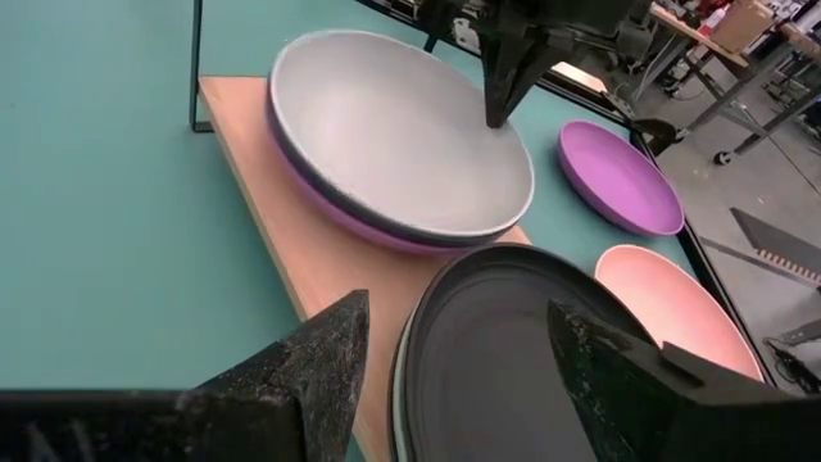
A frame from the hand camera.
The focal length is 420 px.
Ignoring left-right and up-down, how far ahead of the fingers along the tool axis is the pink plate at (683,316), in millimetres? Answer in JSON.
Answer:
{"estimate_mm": 279}
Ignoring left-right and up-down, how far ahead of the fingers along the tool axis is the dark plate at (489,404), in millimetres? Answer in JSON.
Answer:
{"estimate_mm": 68}
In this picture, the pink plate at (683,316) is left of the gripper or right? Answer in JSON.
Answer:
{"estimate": "right"}
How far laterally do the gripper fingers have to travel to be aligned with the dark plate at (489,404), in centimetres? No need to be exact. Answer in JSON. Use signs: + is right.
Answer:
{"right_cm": 3}
